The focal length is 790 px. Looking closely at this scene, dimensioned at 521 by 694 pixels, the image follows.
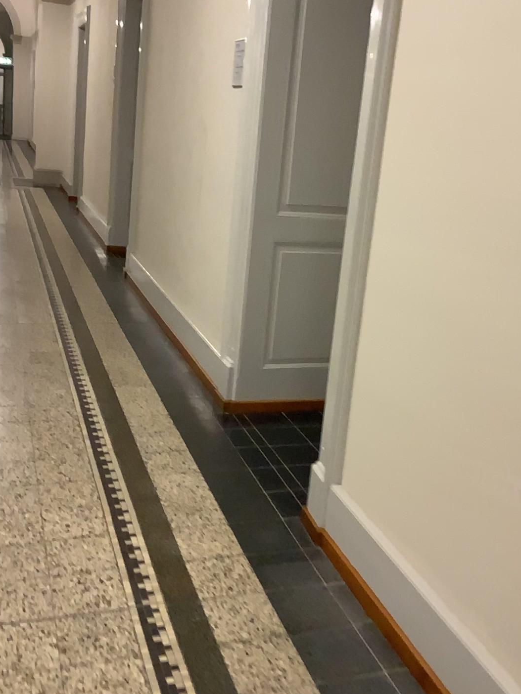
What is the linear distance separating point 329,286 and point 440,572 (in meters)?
1.94

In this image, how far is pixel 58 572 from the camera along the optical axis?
2411 millimetres

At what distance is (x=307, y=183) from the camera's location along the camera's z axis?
3574 mm

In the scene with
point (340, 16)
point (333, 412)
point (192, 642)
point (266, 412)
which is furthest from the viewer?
point (266, 412)

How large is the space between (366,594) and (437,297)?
933 mm

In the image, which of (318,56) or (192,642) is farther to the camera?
(318,56)

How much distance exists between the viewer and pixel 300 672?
2.08 metres

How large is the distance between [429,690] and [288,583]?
0.57 meters

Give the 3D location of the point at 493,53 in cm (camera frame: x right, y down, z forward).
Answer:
(56, -70, 182)

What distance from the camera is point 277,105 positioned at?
341 centimetres

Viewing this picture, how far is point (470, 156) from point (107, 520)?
168 centimetres

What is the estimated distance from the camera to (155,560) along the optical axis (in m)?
2.51

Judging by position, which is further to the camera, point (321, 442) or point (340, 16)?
point (340, 16)

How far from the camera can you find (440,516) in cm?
209

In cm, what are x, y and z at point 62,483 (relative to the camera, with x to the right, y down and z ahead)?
(-72, 50, 296)

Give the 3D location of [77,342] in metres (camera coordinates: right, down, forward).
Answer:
(-1.08, -0.03, 4.69)

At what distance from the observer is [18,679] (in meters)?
1.98

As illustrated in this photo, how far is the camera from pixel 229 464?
323cm

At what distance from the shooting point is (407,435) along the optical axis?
7.37ft

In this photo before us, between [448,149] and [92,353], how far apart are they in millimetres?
2903

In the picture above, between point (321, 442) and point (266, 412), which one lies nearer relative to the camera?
point (321, 442)

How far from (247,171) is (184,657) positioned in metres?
2.08

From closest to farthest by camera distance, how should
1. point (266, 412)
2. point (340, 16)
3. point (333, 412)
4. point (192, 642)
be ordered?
point (192, 642) < point (333, 412) < point (340, 16) < point (266, 412)
